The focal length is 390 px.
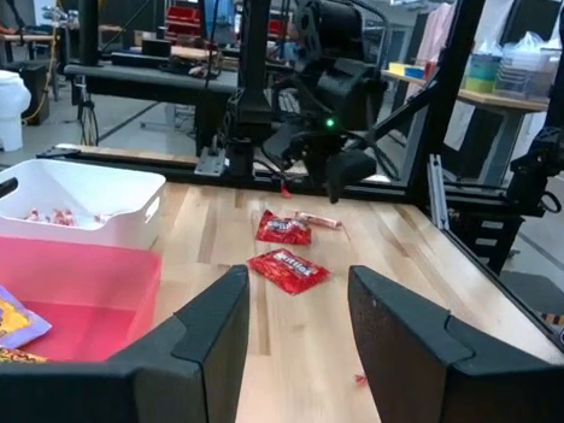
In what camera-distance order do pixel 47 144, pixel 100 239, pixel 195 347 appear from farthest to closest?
pixel 47 144 → pixel 100 239 → pixel 195 347

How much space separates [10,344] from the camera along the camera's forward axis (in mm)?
315

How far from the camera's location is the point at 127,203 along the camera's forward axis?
1.776 ft

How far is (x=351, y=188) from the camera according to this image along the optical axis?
0.776 m

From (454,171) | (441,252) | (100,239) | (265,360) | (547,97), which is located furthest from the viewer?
(454,171)

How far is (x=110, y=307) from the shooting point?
38.9 centimetres

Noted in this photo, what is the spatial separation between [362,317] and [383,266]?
0.473m

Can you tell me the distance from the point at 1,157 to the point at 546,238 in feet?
14.405

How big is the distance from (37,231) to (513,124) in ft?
8.339

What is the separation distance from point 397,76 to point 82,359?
341.7 centimetres

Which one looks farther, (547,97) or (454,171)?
(454,171)

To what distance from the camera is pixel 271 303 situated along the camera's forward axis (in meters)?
0.439

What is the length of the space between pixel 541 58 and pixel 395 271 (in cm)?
214.2

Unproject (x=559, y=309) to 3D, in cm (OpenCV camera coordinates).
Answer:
(152.8, 53.8, 219.6)

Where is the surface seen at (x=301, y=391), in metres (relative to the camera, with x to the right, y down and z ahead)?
(0.017, 0.153, 0.331)

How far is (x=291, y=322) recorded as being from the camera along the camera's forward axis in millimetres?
413

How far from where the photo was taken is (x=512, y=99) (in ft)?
7.197

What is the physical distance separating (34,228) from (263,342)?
0.274 m

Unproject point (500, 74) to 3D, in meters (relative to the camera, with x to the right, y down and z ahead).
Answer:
(1.233, -0.777, 2.248)

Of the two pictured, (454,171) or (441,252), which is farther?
(454,171)

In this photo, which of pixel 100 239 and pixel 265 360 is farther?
pixel 100 239

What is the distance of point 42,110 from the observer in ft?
12.451

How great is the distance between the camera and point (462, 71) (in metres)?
0.705
